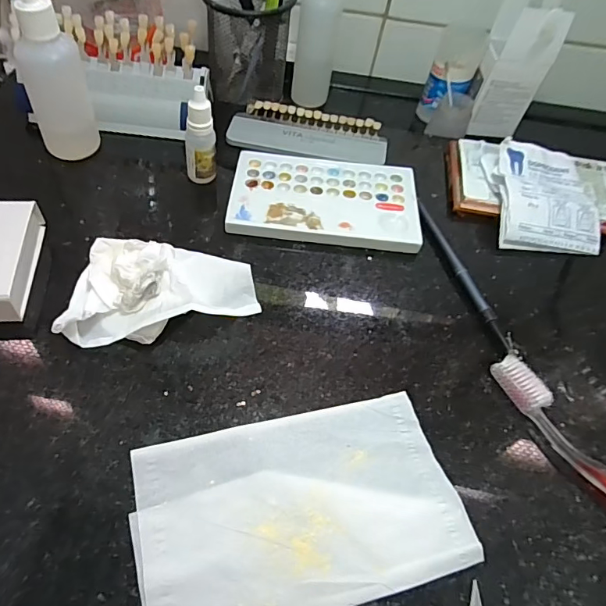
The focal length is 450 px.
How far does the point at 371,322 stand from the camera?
0.328 m

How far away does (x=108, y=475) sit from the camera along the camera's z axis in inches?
9.28

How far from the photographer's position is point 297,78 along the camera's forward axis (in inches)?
19.81

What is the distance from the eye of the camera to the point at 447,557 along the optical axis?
23.6 cm

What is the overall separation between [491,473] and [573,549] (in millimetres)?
52

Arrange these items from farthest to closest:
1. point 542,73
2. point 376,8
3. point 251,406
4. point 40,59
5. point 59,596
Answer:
1. point 376,8
2. point 542,73
3. point 40,59
4. point 251,406
5. point 59,596

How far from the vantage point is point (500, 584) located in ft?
0.772

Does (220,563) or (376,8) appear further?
(376,8)

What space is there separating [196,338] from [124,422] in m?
0.072

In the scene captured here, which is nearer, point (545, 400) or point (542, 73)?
point (545, 400)

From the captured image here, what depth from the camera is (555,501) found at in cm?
26.7

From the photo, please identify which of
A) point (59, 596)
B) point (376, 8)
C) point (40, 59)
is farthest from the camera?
point (376, 8)

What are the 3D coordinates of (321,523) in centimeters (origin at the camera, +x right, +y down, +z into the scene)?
(0.9, 11.8, 23.6)

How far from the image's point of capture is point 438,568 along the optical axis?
0.233 m

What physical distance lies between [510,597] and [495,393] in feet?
0.388

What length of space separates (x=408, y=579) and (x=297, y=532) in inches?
2.33

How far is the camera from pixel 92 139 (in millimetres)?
391

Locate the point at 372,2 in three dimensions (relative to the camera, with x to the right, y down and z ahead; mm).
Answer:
(72, -327, 538)

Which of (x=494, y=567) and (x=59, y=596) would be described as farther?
(x=494, y=567)

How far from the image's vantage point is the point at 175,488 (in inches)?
9.32

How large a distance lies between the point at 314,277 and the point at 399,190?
119 mm

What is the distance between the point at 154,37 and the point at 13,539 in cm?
39.7

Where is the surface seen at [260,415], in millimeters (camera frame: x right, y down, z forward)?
(-27, 69, 271)
